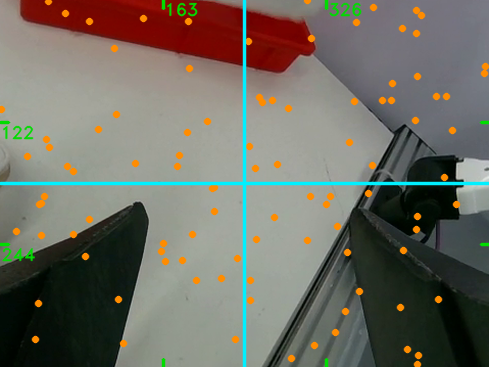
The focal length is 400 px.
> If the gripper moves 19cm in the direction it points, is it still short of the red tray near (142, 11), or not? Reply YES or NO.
YES
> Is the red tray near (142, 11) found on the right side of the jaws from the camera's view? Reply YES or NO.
NO
